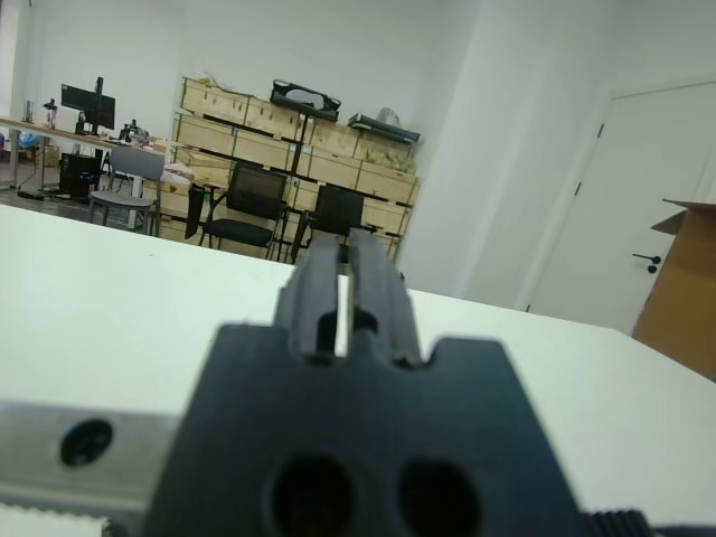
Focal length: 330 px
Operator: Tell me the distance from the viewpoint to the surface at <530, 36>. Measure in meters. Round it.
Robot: around 2.25 m
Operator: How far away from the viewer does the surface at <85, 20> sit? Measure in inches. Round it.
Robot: around 132 in
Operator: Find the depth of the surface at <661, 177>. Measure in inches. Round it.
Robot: around 74 in
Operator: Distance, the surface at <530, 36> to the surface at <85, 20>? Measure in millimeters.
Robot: around 4297 mm
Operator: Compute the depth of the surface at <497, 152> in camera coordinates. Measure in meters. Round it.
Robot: around 2.49 m
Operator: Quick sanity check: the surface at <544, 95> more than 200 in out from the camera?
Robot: nope
